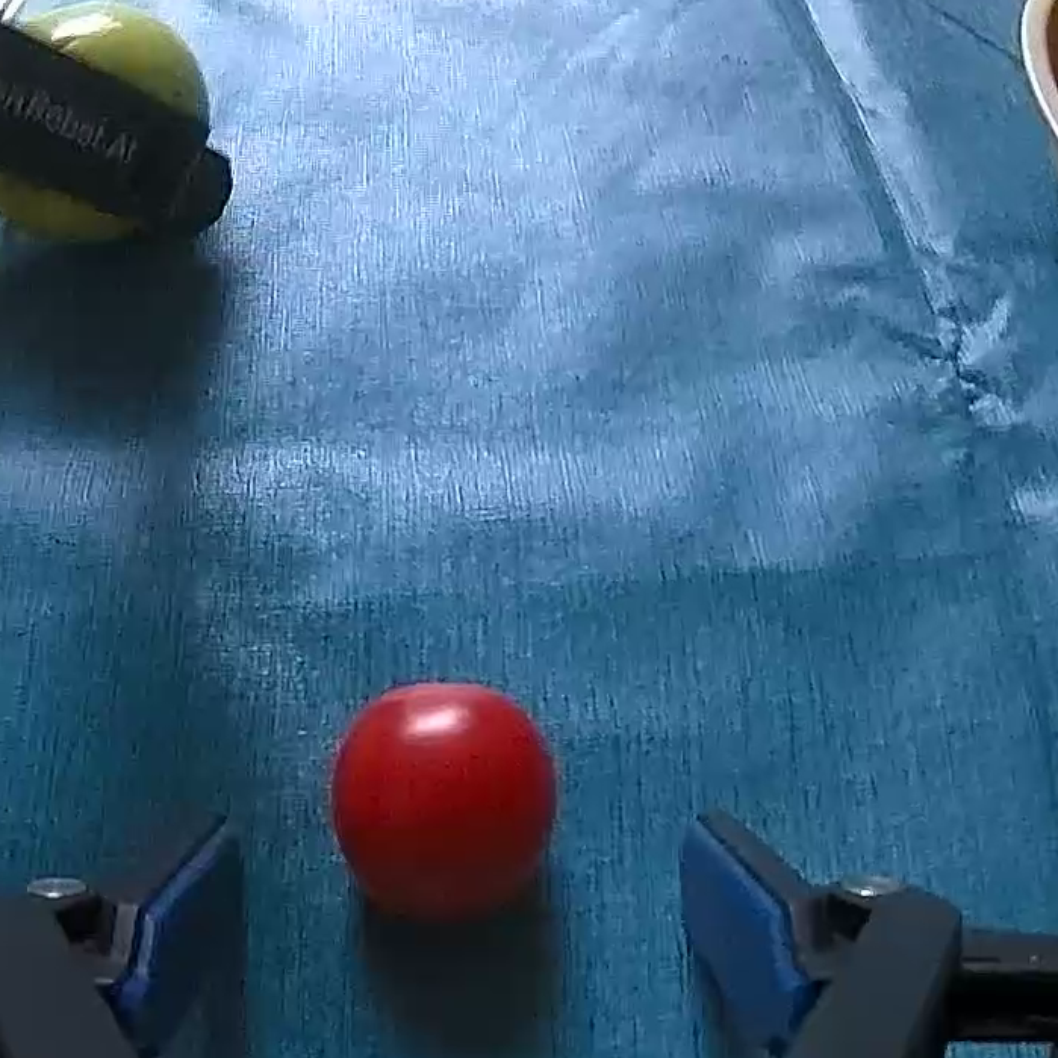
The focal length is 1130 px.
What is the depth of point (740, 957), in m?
0.107
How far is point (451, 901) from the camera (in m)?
0.150
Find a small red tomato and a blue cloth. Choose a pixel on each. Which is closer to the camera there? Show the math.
Small red tomato: pixel (444, 799), depth ≈ 14.8 cm
Blue cloth: pixel (592, 320), depth ≈ 22.1 cm
Compare the depths: 14.8 < 22.1
Answer: small red tomato
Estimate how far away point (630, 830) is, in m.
0.168
